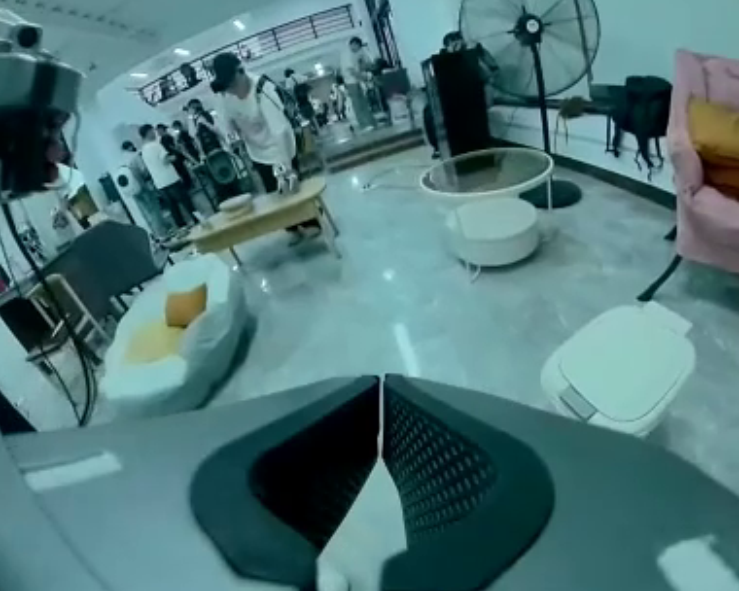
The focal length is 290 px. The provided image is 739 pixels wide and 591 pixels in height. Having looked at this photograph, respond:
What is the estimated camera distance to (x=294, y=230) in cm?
246.2

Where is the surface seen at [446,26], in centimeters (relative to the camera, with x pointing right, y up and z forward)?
(90.1, 312.4, 243.3)

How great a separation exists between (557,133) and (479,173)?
135.4 centimetres

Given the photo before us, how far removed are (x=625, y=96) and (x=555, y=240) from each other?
3.321 feet

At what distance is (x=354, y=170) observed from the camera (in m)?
3.719

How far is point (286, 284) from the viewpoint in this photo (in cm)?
182.7

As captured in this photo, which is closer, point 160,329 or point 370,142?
point 160,329

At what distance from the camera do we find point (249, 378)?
127.1 centimetres

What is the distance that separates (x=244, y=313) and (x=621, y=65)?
273.7 cm

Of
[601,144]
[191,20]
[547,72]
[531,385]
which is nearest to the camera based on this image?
[531,385]

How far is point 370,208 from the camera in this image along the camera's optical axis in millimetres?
2424

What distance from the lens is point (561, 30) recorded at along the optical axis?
94.8 cm

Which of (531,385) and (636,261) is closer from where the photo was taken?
(531,385)

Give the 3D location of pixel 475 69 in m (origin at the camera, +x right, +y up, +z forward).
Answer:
(0.883, 1.837, 1.843)

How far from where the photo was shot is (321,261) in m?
1.936

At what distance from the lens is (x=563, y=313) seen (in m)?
1.009

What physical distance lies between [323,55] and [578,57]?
6.135m

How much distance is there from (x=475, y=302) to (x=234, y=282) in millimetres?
1113

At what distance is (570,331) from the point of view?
0.946 meters

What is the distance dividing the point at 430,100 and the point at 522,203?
157.6 cm

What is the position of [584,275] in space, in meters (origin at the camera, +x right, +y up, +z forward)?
(0.937, 0.051, 1.099)

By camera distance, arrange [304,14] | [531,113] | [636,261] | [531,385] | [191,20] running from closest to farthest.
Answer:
[531,385]
[636,261]
[531,113]
[191,20]
[304,14]
